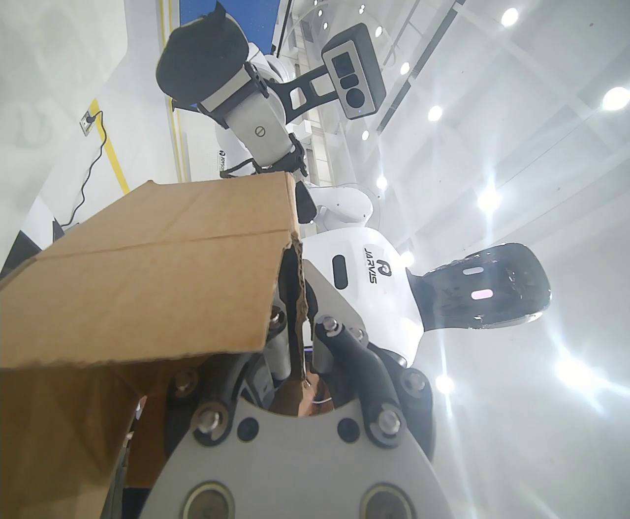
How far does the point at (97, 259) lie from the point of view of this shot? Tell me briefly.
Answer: Depth: 7 centimetres.
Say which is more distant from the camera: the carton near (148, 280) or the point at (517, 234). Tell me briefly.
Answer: The point at (517, 234) sits farther back.
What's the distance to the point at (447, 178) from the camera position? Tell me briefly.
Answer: Looks like 393 centimetres.
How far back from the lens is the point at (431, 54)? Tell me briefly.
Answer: It's 403 centimetres away.
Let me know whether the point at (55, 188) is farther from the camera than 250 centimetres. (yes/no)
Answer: No
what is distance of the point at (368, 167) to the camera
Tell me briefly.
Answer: Around 541 centimetres.
